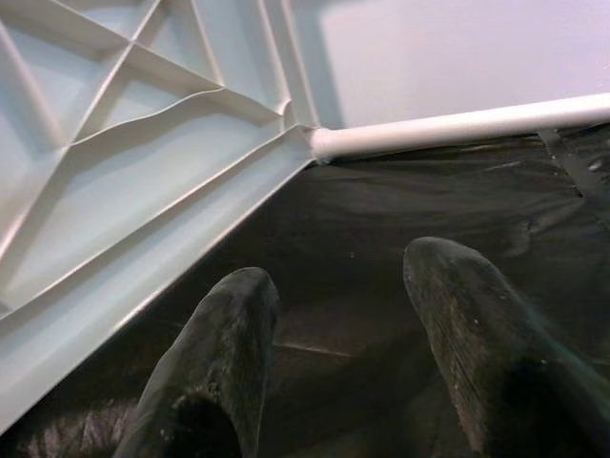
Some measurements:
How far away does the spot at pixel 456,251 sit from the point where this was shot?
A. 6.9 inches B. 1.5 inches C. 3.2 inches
C
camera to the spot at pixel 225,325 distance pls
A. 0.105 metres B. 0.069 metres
B
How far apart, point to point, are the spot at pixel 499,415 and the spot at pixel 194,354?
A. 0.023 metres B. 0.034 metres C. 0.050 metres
C
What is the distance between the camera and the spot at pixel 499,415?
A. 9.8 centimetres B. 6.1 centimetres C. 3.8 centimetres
B
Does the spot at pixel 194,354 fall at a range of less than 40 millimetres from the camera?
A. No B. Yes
A
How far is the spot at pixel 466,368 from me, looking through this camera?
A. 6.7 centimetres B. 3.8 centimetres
A
